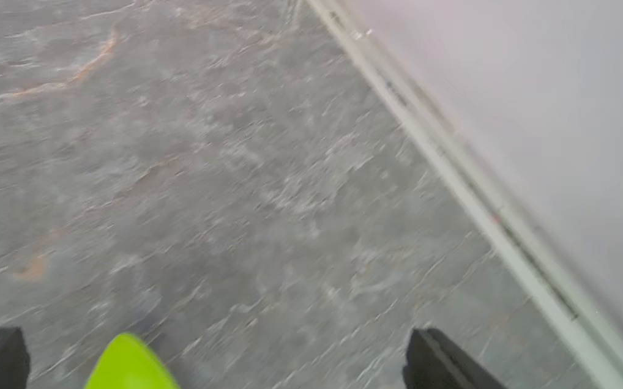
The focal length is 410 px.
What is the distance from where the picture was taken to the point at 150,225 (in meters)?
0.276

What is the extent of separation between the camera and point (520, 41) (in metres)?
0.381

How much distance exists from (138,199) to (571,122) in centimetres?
33.6

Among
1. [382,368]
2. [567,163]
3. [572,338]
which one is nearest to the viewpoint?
[382,368]

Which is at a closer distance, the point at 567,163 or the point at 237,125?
the point at 237,125

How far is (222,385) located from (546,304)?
0.229m

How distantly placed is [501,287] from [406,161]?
0.104 metres

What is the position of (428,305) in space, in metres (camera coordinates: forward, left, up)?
(0.312, -0.071, -0.065)

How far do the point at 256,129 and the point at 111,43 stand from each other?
6.50 inches

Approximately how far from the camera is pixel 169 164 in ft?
0.993

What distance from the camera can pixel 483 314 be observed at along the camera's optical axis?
32.2 cm

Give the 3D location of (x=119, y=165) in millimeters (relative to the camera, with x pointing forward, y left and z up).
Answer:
(290, 145, 19)

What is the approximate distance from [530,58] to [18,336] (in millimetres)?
402

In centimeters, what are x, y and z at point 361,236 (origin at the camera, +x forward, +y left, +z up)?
(32.3, -3.2, -2.6)

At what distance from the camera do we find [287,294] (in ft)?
0.932

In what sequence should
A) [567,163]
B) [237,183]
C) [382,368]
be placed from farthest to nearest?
1. [567,163]
2. [237,183]
3. [382,368]

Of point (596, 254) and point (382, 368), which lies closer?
point (382, 368)

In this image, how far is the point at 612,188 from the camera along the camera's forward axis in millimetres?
367

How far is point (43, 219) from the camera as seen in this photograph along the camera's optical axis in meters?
0.253

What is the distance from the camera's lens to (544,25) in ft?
1.186

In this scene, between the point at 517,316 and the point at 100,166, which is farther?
the point at 517,316

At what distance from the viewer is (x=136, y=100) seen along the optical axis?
1.059ft

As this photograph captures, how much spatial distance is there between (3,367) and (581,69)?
1.298 ft
